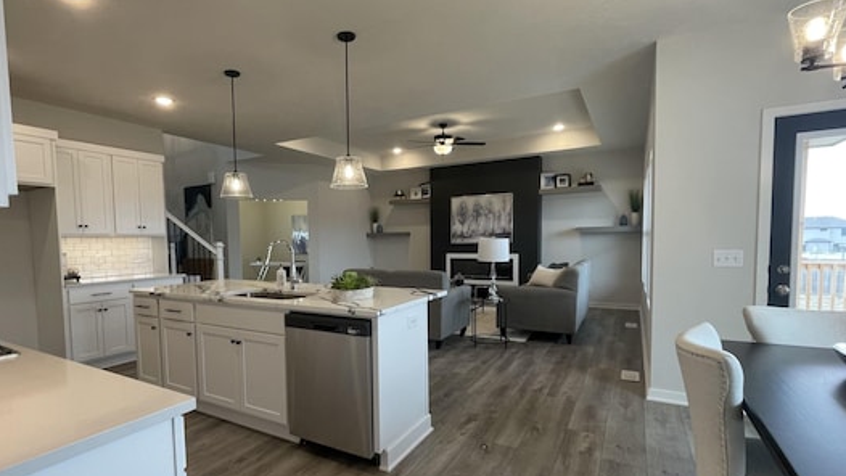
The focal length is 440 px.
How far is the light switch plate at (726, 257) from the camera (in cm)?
304.5
